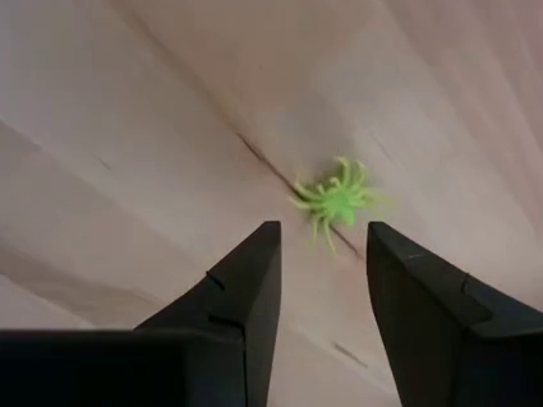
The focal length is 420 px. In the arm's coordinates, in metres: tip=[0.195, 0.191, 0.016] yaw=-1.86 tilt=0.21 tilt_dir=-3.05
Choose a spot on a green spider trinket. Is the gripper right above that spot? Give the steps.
Green spider trinket: at (334, 198)
Spot straight below the gripper: (322, 197)
Error right in the picture: about 0.003 m
Error up in the picture: about 0.000 m
Picture right, in the arm's axes = (cos(yaw), sin(yaw)) = (cos(-1.86), sin(-1.86)) = (-0.285, -0.958)
Picture up, in the arm's axes = (-sin(yaw), cos(yaw)) = (0.958, -0.285)
Move = error right * picture right + error up * picture up = 0.003 * (-0.285, -0.958) + 0.000 * (0.958, -0.285) = (-0.001, -0.003) m
Goal = tip + move = (0.195, 0.191) + (-0.001, -0.003) = (0.194, 0.188) m
Length of the move = sqrt((-0.001)^2 + (-0.003)^2) = 0.003 m
Lined up (within 0.02 m)? 0.003 < 0.02, so yes
